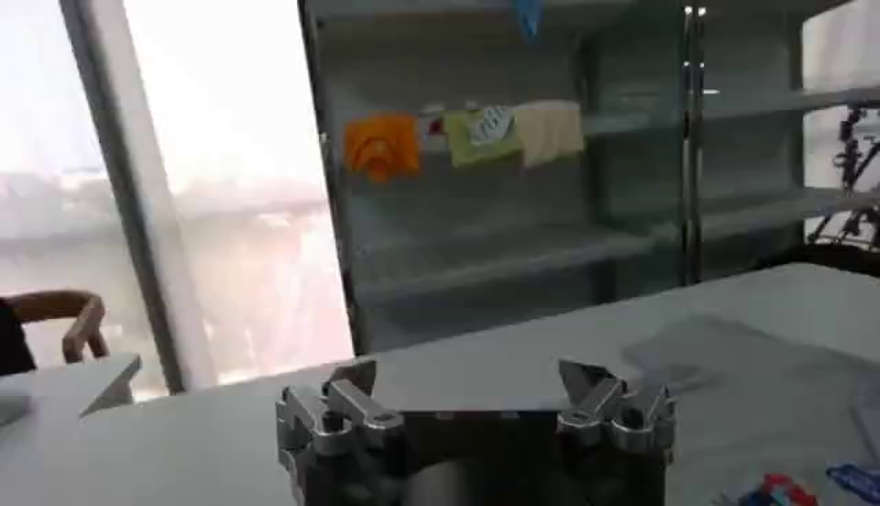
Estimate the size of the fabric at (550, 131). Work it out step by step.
Physical size ~ 15.9 cm
Endpoints: (544, 101), (556, 159)
Size in pixels = sqrt((556 - 544)**2 + (159 - 101)**2) = 59 px
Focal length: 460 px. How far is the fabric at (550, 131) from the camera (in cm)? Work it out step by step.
Distance = focal length * physical size / size in pixels = 460 * 15.9 / 59 = 124.0 cm
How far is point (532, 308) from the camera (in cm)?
170.8
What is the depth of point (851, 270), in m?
1.476
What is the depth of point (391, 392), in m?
0.549
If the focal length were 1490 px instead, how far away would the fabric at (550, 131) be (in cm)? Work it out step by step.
Distance = focal length * physical size / size in pixels = 1490 * 15.9 / 59 = 401.5 cm
